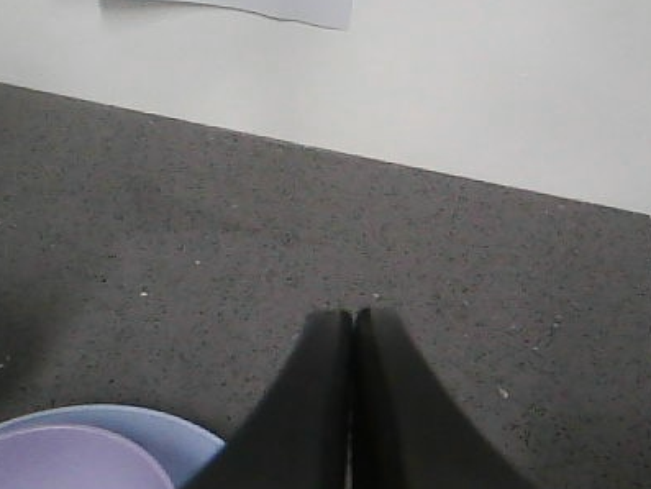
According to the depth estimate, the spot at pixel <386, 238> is 58.0 cm from the camera.
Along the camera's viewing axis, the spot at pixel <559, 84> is 55.1 cm out.
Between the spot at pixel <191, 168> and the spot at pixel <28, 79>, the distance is 18.1 cm.
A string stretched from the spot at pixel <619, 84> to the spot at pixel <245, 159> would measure 28.2 cm.
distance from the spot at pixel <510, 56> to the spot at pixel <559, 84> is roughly 3.9 cm
